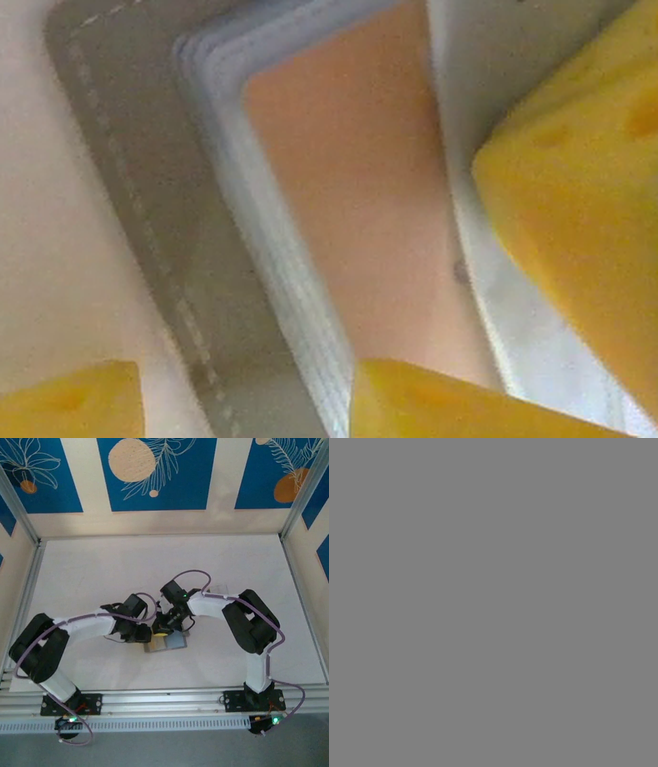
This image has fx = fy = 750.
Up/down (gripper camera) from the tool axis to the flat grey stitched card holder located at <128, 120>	Up
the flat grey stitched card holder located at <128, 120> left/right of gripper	Left
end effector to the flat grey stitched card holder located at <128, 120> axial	1 cm
